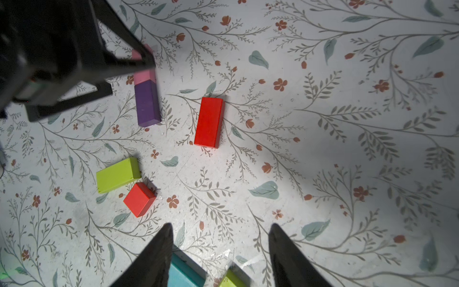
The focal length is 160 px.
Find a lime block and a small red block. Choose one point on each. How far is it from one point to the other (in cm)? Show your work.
Lime block: at (117, 175), depth ≈ 22.4 cm
Small red block: at (139, 199), depth ≈ 21.0 cm
Gap in the image plane ≈ 4.6 cm
Depth gap = 22.4 − 21.0 = 1.4 cm
Straight-line distance = √(gap in the image plane² + depth gap²) = √(4.6² + 1.4²) = 4.8 cm
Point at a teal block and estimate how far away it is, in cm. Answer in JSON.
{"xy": [184, 273], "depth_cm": 18.4}
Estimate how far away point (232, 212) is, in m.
0.195
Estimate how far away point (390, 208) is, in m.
0.161
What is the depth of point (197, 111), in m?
0.229
